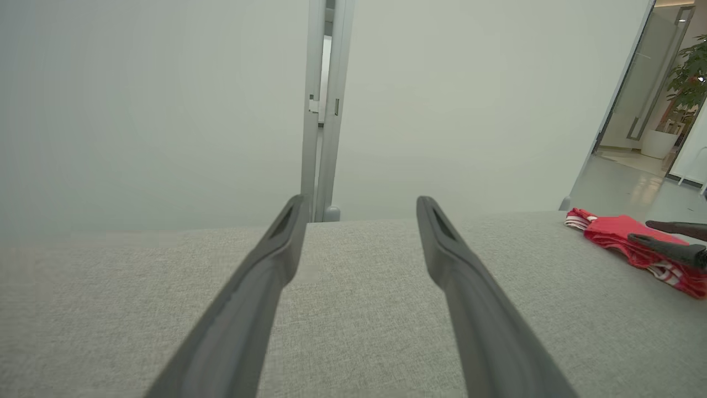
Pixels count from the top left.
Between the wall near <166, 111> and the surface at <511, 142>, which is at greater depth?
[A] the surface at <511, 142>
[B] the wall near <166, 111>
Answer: A
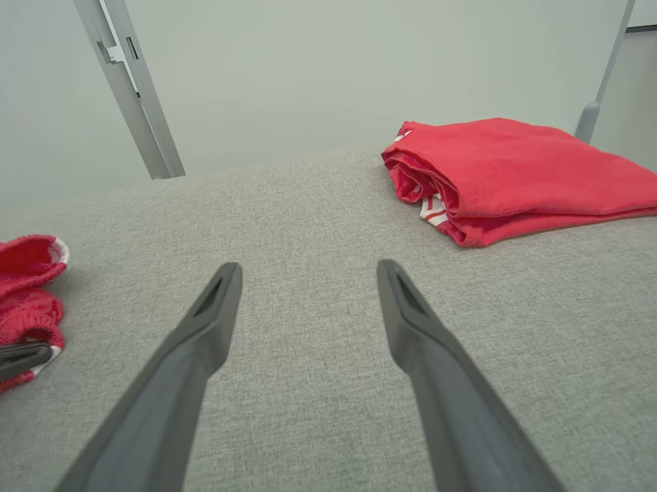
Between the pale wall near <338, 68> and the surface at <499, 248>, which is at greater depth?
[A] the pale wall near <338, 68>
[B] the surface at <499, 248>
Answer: A
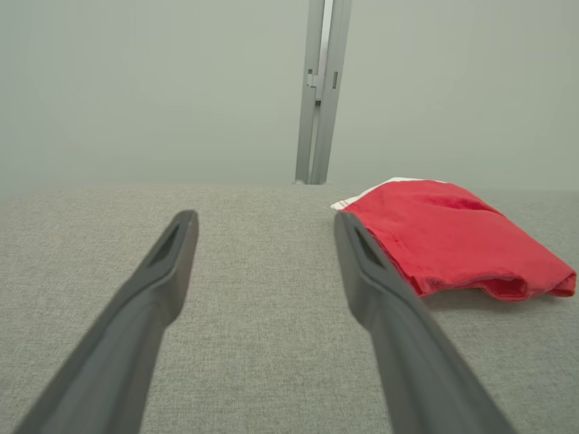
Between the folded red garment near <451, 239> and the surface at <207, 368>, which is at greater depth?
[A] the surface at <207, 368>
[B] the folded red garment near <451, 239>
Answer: B
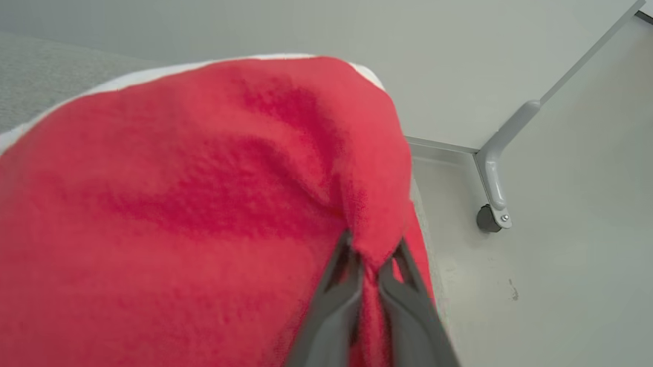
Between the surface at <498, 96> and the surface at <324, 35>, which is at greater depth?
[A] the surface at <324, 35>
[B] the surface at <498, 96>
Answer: B
